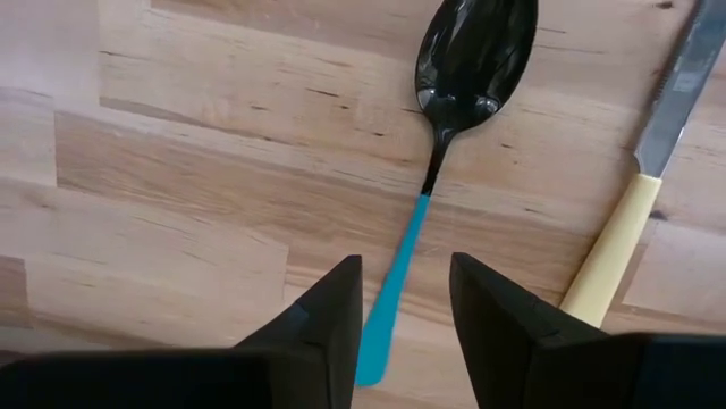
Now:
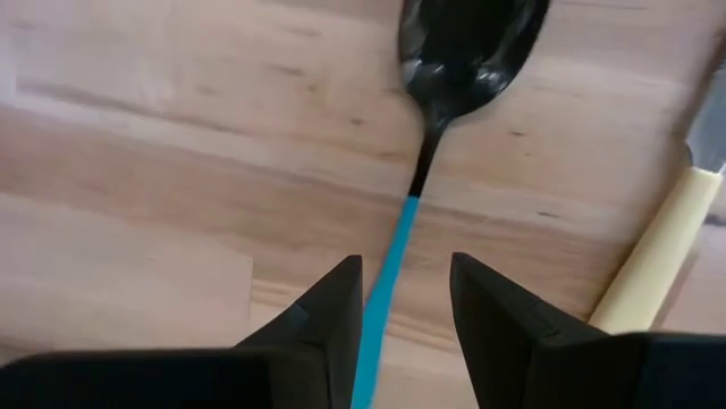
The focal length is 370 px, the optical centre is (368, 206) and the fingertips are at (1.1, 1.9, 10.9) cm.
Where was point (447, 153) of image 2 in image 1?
[452, 160]
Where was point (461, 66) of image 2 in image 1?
[464, 94]
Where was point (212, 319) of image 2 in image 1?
[250, 300]
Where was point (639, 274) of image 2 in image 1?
[602, 260]
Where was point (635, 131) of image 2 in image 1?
[597, 144]
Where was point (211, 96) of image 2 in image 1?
[260, 112]
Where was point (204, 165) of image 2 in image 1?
[250, 168]
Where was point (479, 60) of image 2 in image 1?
[478, 90]
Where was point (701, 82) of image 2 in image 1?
[645, 108]
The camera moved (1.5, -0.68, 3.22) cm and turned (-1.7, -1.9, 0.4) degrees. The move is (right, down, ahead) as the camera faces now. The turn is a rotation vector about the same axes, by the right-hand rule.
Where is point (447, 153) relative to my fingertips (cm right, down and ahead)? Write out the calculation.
Same point in image 1: (452, 160)
Lens distortion: small
Without the rotation = (452, 160) rotated by (1.7, 1.9, -0.4) degrees = (465, 148)
Disparity in x = 465 − 447 = 18 px
Pixels from centre = 465 − 368 = 97 px
Depth = (focal length × move right − pixels from centre × move ahead) / disparity = (370 × 1.5 − 97 × 3.22) / 18 = (555 − 312.34) / 18 = 242.66 / 18 = 13.5 cm
Right of the camera = (x − centre x) × depth / focal length = (447 − 368) × 13.5 / 370 = 2.9 cm
Down from the camera = (y − centre y) × depth / focal length = (153 − 206) × 13.5 / 370 = -1.9 cm
Offset = (right, down, depth) − fingertips = (2.9, -1.9, 13.5) − (1.1, 1.9, 10.9) = (1.8, -3.8, 2.6) cm
Would the fingertips close on that exact spot? no
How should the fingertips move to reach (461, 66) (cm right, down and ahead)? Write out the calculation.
Same point in image 1: (464, 94)
Lens distortion: small
Without the rotation = (464, 94) rotated by (1.7, 1.9, -0.4) degrees = (477, 80)
Disparity in x = 477 − 461 = 16 px
Pixels from centre = 477 − 368 = 109 px
Depth = (focal length × move right − pixels from centre × move ahead) / disparity = (370 × 1.5 − 109 × 3.22) / 16 = (555 − 350.98) / 16 = 204.02 / 16 = 12.8 cm
Right of the camera = (x − centre x) × depth / focal length = (461 − 368) × 12.8 / 370 = 3.2 cm
Down from the camera = (y − centre y) × depth / focal length = (66 − 206) × 12.8 / 370 = -4.8 cm
Offset = (right, down, depth) − fingertips = (3.2, -4.8, 12.8) − (1.1, 1.9, 10.9) = (2.1, -6.7, 1.9) cm
Would the fingertips close on that exact spot? no
